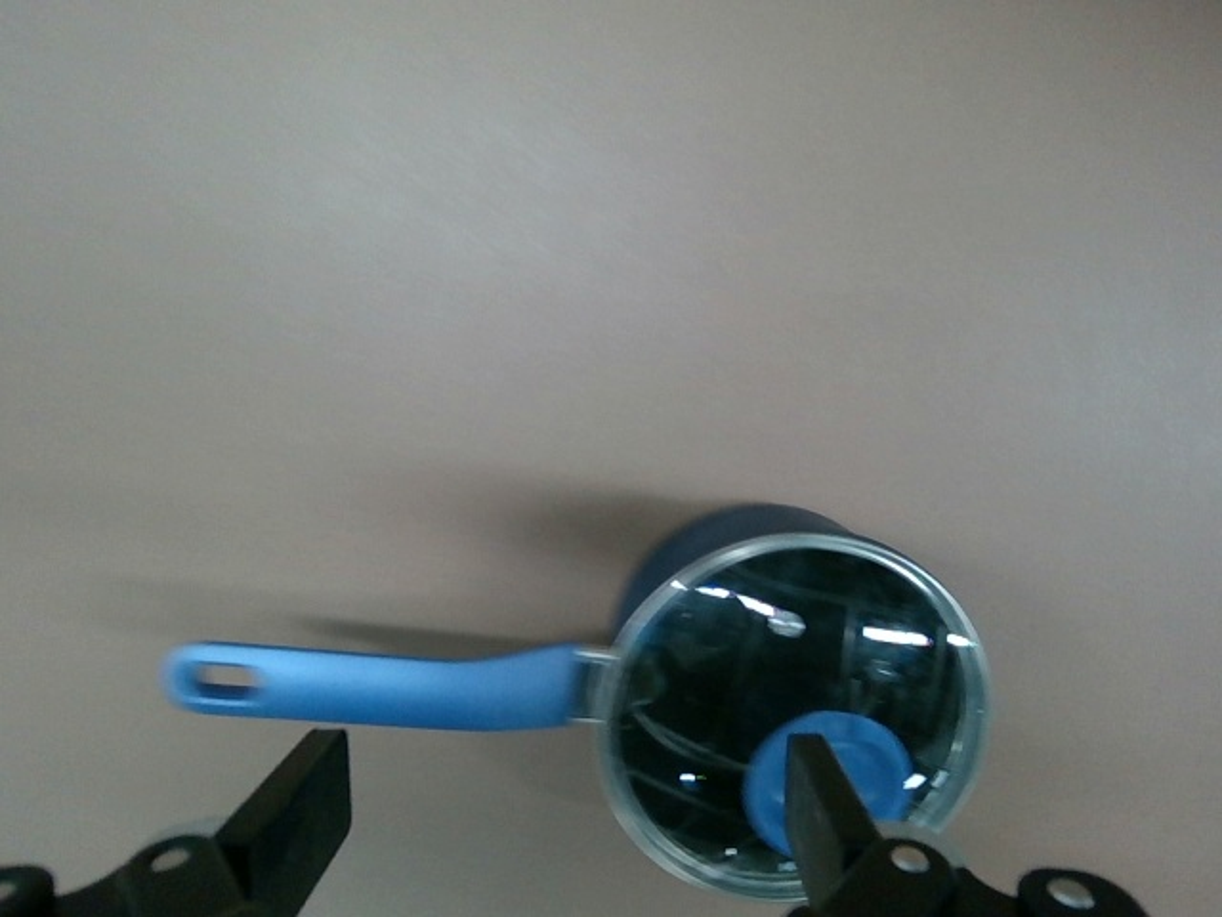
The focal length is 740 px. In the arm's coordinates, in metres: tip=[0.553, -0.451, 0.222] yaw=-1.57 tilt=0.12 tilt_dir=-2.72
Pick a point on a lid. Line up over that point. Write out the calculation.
Lid: pixel (783, 629)
Where the gripper would land: (574, 497)
Gap right in the picture ≈ 0.085 m
Gap up in the picture ≈ -0.033 m
Picture right, in the arm's axes = (cos(yaw), sin(yaw)) = (cos(-1.57), sin(-1.57)) = (0.001, -1.000)
Picture up, in the arm's axes = (-sin(yaw), cos(yaw)) = (1.000, 0.001)
Move = gap right × picture right + gap up × picture up = 0.085 × (0.001, -1.000) + (-0.033) × (1.000, 0.001) = (-0.033, -0.085) m
Goal = tip + move = (0.553, -0.451) + (-0.033, -0.085) = (0.520, -0.536) m
Length of the move = √((-0.033)² + (-0.085)²) = 0.091 m
Lined up already (within 0.02 m)? 0.091 ≥ 0.02, so no
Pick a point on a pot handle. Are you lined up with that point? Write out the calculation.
Pot handle: pixel (527, 688)
Where the gripper would land: (574, 497)
Gap right in the picture ≈ -0.020 m
Gap up in the picture ≈ -0.053 m
Picture right, in the arm's axes = (cos(yaw), sin(yaw)) = (cos(-1.57), sin(-1.57)) = (0.001, -1.000)
Picture up, in the arm's axes = (-sin(yaw), cos(yaw)) = (1.000, 0.001)
Move = gap right × picture right + gap up × picture up = -0.020 × (0.001, -1.000) + (-0.053) × (1.000, 0.001) = (-0.053, 0.020) m
Goal = tip + move = (0.553, -0.451) + (-0.053, 0.020) = (0.500, -0.431) m
Length of the move = √((-0.053)² + 0.020²) = 0.057 m
Lined up (within 0.02 m)? 0.057 ≥ 0.02, so no
